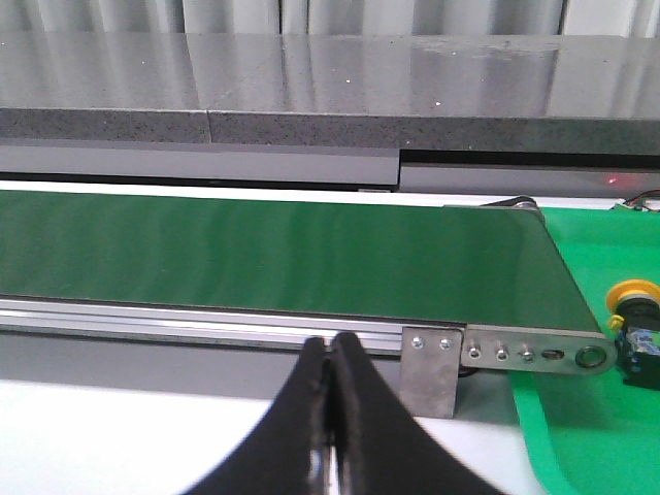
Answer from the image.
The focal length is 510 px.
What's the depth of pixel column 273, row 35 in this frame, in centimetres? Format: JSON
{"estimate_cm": 107.0}
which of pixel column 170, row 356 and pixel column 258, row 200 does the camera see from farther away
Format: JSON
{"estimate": "pixel column 258, row 200"}
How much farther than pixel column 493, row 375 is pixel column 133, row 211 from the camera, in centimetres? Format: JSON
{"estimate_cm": 6.4}
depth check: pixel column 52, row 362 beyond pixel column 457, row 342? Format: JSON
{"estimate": true}
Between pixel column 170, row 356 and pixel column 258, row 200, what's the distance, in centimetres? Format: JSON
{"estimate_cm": 14.2}
